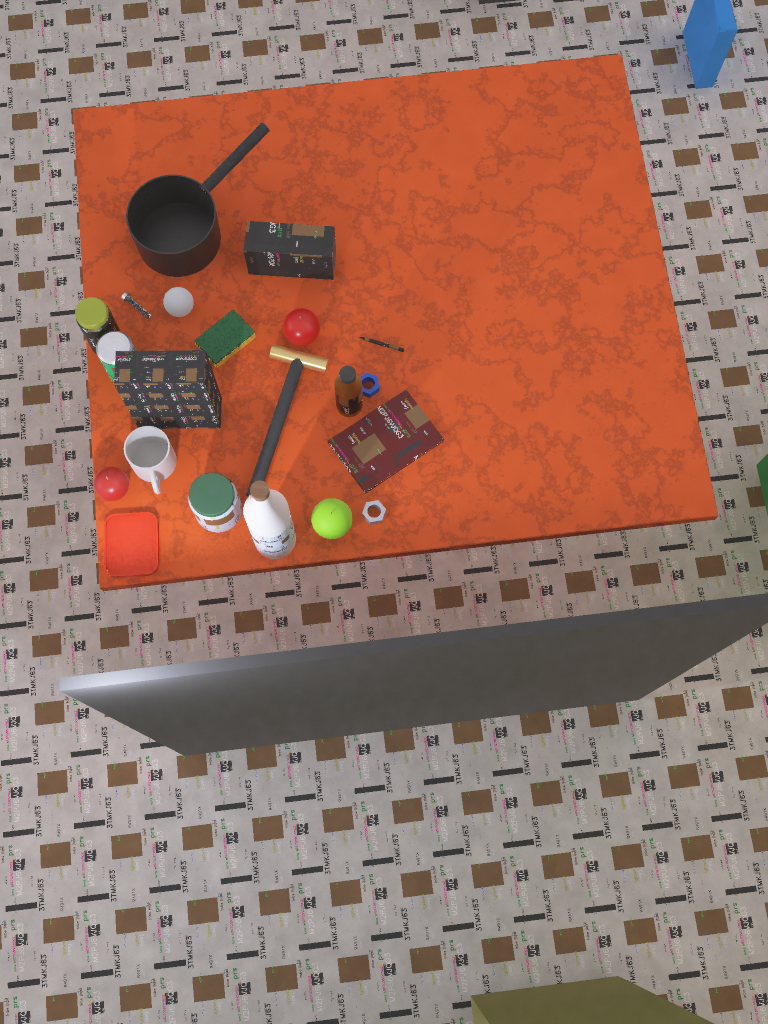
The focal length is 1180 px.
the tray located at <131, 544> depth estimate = 7.0 feet
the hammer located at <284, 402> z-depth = 7.2 feet
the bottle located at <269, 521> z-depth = 6.4 feet
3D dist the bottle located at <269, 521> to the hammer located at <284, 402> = 1.1 feet
